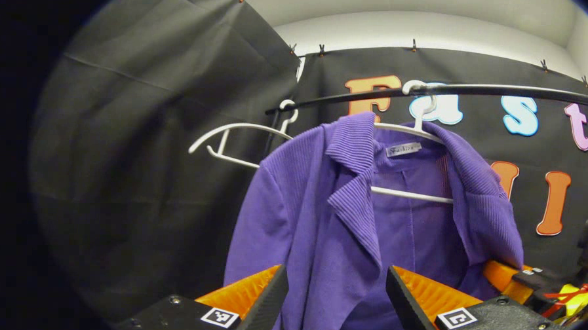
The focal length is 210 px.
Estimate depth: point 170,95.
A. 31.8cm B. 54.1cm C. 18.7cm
B
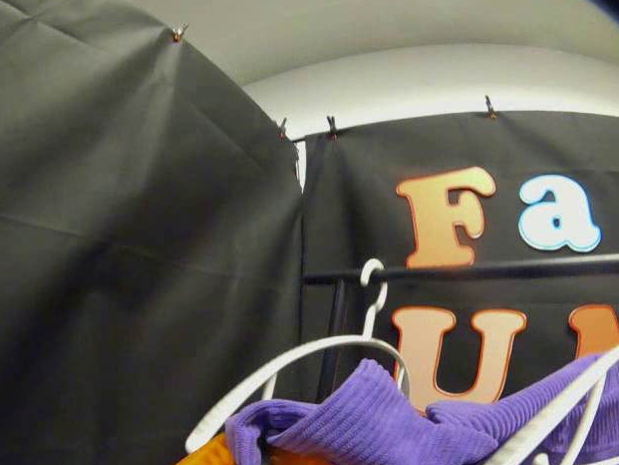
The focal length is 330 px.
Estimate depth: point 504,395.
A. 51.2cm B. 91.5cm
A
